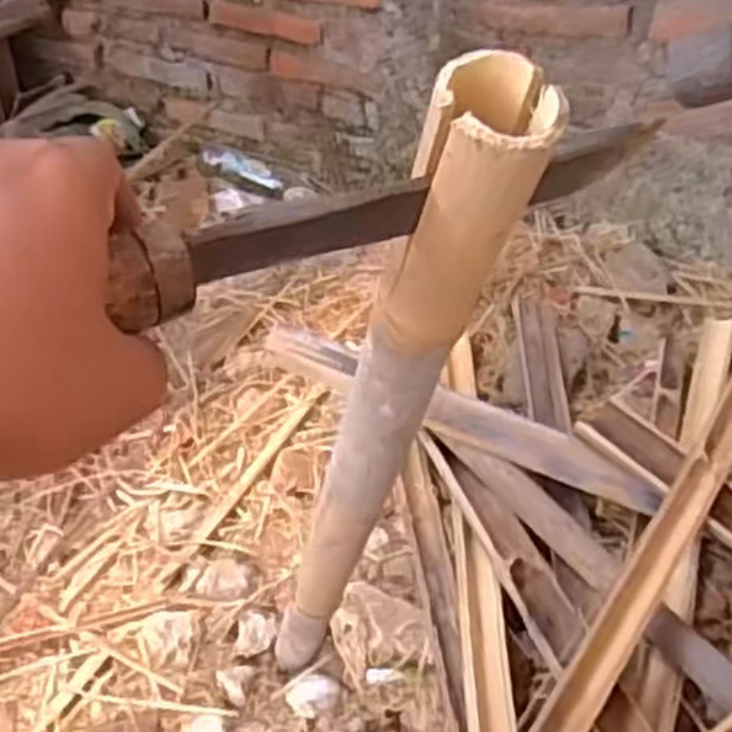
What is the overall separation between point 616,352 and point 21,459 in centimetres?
123.2

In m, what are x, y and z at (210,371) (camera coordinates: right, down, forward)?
(-0.211, 0.008, 1.301)

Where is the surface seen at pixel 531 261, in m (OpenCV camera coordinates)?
(0.251, -0.160, 1.486)

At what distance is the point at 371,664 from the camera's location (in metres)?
0.98

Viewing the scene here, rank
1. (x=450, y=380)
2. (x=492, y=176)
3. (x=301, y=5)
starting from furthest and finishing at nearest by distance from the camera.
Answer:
1. (x=301, y=5)
2. (x=450, y=380)
3. (x=492, y=176)

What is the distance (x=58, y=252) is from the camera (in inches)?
8.99

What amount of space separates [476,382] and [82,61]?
44.97 inches

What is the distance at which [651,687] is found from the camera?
962mm

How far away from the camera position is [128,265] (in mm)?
275

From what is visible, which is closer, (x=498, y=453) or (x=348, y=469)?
(x=348, y=469)

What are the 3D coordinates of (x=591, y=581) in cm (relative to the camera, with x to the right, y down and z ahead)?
(22.5, 21.4, 101.2)

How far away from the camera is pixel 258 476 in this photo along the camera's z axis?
3.844 feet

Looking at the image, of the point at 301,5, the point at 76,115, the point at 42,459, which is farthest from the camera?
the point at 76,115

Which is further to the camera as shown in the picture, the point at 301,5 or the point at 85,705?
the point at 301,5

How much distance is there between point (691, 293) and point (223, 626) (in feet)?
2.76

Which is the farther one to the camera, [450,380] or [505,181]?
[450,380]

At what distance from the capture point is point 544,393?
1202mm

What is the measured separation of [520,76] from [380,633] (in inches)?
30.15

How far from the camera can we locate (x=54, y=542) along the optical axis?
1.10 m

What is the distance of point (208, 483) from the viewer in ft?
3.80

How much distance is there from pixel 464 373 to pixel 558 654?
0.40 meters

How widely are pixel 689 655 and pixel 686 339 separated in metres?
0.52

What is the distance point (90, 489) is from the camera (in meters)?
1.15
